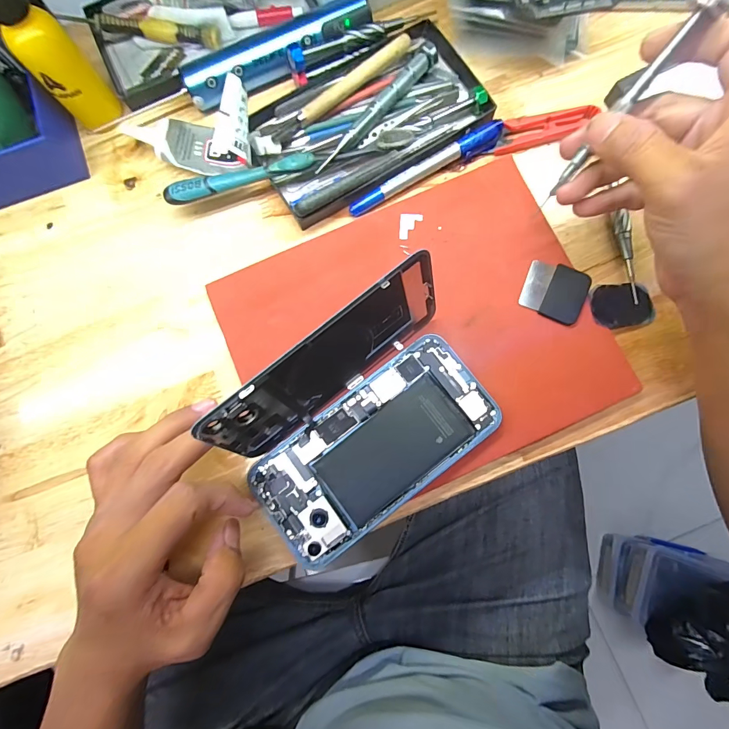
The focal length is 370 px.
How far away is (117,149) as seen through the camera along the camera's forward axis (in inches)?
11.52

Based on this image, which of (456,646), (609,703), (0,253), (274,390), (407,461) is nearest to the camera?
(274,390)

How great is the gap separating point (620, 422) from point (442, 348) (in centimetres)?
13.3

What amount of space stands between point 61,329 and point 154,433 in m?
0.141

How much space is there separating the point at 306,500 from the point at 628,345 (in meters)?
0.247

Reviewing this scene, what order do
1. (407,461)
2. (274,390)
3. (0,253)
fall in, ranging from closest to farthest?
(274,390)
(407,461)
(0,253)

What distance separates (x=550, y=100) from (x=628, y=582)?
0.911m

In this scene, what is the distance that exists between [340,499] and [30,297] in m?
0.277

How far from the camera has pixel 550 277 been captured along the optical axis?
0.263 meters

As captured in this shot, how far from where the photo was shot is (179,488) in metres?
0.188

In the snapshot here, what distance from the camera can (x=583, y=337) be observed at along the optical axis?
10.09 inches

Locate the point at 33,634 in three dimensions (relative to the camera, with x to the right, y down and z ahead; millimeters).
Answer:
(-215, 176, 241)

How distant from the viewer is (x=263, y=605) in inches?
17.17

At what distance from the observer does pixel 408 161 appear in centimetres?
27.4

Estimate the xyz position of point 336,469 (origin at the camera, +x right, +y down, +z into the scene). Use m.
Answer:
(-0.018, 0.069, 0.242)

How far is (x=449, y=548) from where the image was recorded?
40.5 cm

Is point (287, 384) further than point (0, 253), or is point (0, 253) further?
point (0, 253)

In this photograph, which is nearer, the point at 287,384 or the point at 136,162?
the point at 287,384

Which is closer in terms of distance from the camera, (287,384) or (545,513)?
(287,384)

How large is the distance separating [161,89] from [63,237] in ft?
0.469

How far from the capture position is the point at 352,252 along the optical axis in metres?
0.273

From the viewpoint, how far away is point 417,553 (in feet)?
1.371

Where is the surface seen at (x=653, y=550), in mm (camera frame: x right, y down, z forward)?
(571, 369, 733)
